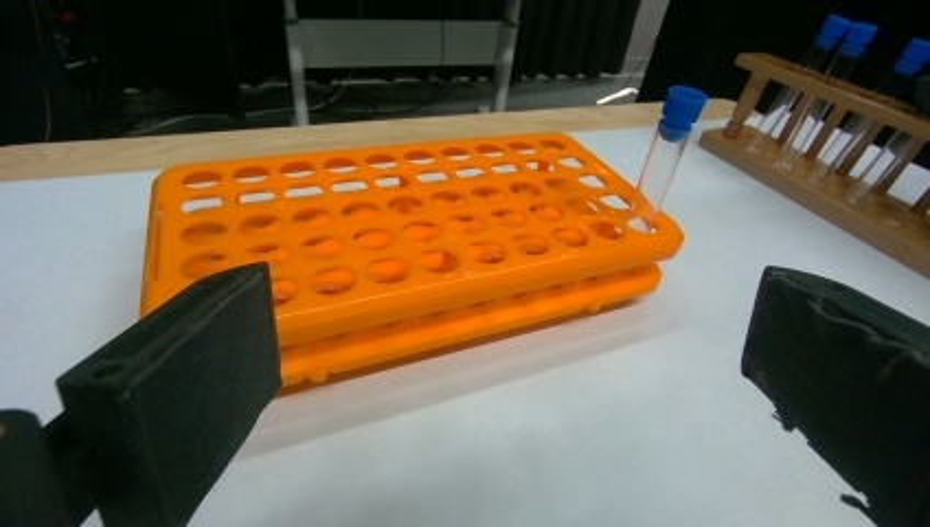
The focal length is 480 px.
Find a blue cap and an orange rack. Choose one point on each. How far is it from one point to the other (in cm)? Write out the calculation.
Blue cap: at (685, 99), depth ≈ 19.9 cm
Orange rack: at (437, 244), depth ≈ 21.2 cm
Offset across the image ≈ 12.1 cm
Depth offset = 21.2 − 19.9 = 1.3 cm
Straight-line distance = √(offset across the image² + depth offset²) = √(12.1² + 1.3²) = 12.2 cm
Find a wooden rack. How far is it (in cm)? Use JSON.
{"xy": [887, 222], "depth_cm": 35.1}
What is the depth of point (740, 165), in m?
0.426
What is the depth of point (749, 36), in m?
1.166
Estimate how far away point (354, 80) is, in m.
2.078
